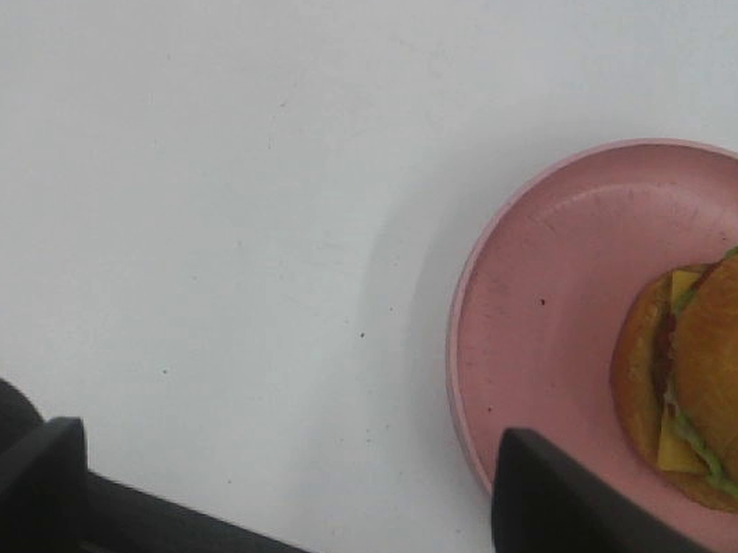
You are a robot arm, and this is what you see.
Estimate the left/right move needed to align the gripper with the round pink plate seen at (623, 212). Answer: right: 15.6 cm
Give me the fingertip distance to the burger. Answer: roughly 19.5 cm
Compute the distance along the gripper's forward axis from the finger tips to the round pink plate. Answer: roughly 21.6 cm
